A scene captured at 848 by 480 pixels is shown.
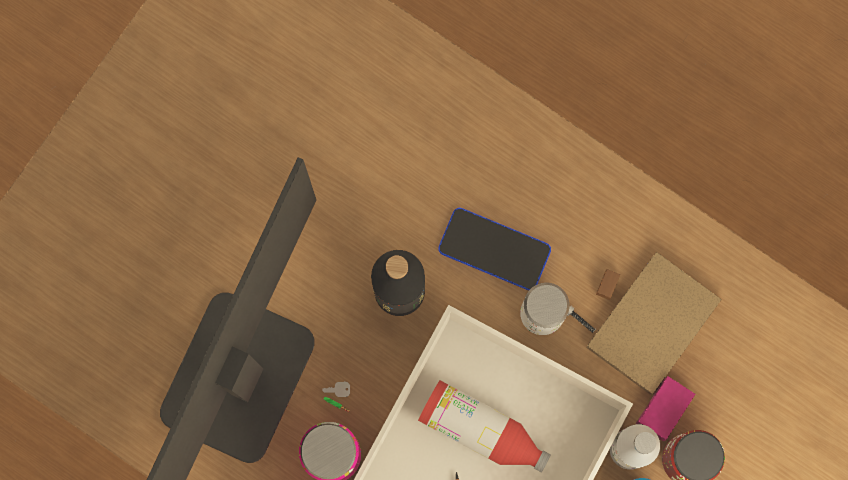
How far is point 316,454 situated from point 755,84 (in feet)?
4.160

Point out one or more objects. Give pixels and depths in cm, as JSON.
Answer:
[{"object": "can", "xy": [544, 308], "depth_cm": 309.8}, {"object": "phone", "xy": [494, 249], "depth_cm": 322.4}]

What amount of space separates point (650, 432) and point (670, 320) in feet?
0.724

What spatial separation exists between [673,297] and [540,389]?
0.788 ft

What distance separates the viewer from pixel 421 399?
10.497ft

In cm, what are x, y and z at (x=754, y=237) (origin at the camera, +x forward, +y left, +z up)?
(384.7, -59.1, 0.4)

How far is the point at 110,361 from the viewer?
10.533 ft

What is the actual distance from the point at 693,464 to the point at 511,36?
3.659 feet

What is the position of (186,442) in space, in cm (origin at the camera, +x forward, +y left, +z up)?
(292.0, 32.2, -27.5)

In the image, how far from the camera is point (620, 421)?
307.8 cm

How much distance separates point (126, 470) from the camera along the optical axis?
12.443 ft

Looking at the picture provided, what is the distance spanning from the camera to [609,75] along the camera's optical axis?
3.887 m

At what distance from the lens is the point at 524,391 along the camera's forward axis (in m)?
3.201

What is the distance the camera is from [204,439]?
3105mm

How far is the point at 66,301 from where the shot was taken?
3223 millimetres
